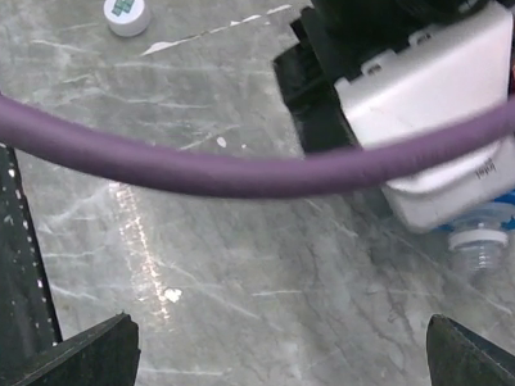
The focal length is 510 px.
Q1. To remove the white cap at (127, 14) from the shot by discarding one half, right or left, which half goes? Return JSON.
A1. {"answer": "left"}

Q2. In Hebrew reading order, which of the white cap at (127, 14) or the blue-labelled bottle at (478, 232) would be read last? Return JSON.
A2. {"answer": "the white cap"}

